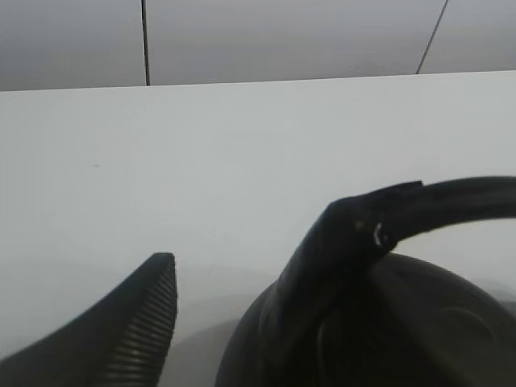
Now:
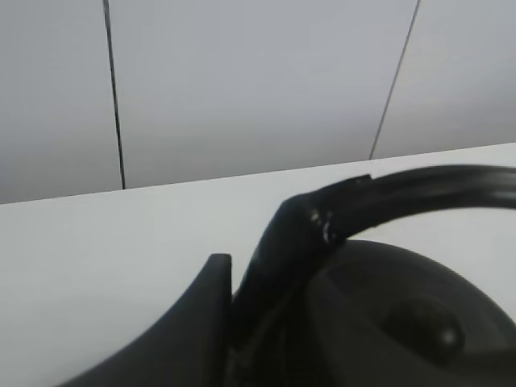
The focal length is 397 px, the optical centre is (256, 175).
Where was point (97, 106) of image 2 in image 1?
out of view
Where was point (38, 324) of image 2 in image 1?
[40, 202]
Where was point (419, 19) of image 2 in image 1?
out of view
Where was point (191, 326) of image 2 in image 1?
on the gripper
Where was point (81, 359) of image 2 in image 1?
[92, 238]
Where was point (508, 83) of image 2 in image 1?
out of view
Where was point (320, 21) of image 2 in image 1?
out of view
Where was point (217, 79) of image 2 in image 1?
out of view
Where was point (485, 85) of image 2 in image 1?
out of view
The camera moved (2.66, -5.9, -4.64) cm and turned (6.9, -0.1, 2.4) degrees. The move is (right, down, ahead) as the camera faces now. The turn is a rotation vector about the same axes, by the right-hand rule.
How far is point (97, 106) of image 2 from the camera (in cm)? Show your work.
Same point in image 1: out of view, so can't triangulate
Depth ≈ 47.3 cm
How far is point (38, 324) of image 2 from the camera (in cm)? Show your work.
Same point in image 1: (40, 202)
Lens distortion: small
With the camera's turn undone = (40, 202) rotated by (-6.9, 0.1, -2.4) degrees = (40, 260)
Parallax in y = 260 − 324 = -64 px
Pixels from centre = 260 − 175 = 85 px
Depth = (focal length × move down − pixels from centre × move ahead) ÷ parallax = (397 × (-5.9) − 85 × (-4.64)) ÷ (-64) = (-2342.3 − (-394.4)) ÷ (-64) = -1947.9 ÷ (-64) = 30.4 cm
